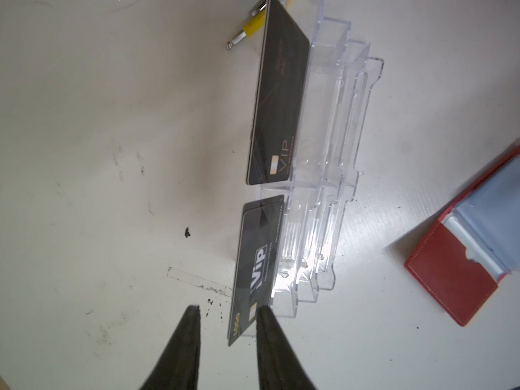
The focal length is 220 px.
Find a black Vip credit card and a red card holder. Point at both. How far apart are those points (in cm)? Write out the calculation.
Black Vip credit card: at (255, 269), depth ≈ 14.1 cm
Red card holder: at (457, 281), depth ≈ 23.3 cm
Offset across the image ≈ 23.1 cm
Depth offset = 23.3 - 14.1 = 9.2 cm
Straight-line distance = √(offset across the image² + depth offset²) = √(23.1² + 9.2²) = 24.9 cm
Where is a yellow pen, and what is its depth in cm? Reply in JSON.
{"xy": [257, 22], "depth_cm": 19.6}
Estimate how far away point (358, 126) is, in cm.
21.5
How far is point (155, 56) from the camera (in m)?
0.21
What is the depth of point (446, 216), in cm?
22.5
